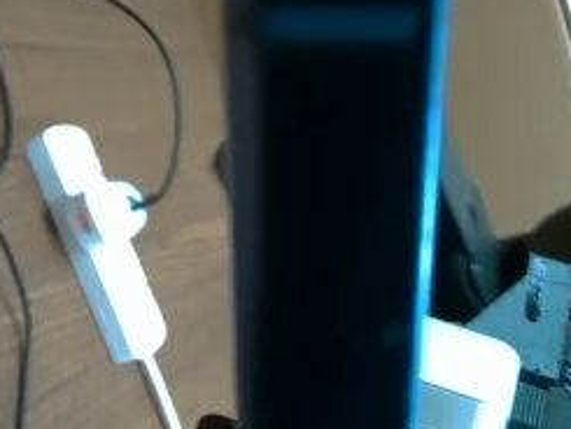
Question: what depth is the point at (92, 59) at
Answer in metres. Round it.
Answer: It's roughly 0.77 meters from the lens.

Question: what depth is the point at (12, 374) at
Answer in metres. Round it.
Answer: It's roughly 0.55 meters from the lens.

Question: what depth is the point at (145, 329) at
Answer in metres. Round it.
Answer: It's roughly 0.67 meters from the lens.

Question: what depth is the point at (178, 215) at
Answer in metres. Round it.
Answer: It's roughly 0.82 meters from the lens.

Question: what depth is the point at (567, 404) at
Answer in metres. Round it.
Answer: It's roughly 0.14 meters from the lens.

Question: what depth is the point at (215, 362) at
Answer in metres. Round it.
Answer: It's roughly 0.79 meters from the lens.

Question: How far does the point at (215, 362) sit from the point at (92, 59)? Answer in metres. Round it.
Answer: That's roughly 0.33 meters.

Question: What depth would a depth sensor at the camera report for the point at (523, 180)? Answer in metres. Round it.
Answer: Somewhere near 0.89 meters.

